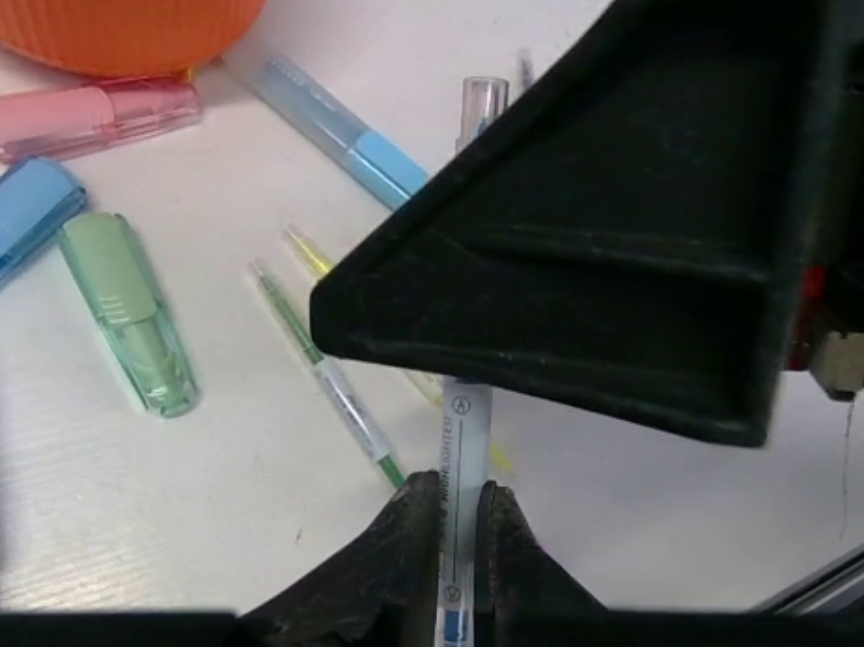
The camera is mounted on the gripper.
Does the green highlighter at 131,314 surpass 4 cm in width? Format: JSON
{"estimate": false}
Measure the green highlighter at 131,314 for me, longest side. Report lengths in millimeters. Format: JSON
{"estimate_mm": 86}
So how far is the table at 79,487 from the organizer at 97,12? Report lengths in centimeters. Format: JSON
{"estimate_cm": 17.2}
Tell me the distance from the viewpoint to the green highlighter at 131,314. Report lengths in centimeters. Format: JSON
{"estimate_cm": 27.8}
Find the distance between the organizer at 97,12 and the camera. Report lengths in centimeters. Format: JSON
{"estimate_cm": 26.2}
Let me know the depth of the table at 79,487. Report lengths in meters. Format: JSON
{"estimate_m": 0.265}
